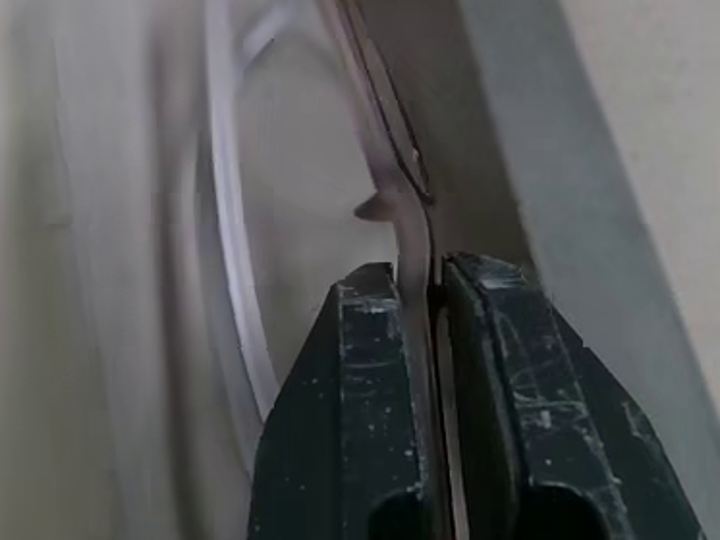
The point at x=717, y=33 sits 16 cm from the camera.
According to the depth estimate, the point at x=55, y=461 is 15 cm from the camera.
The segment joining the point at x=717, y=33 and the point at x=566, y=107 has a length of 6 cm.
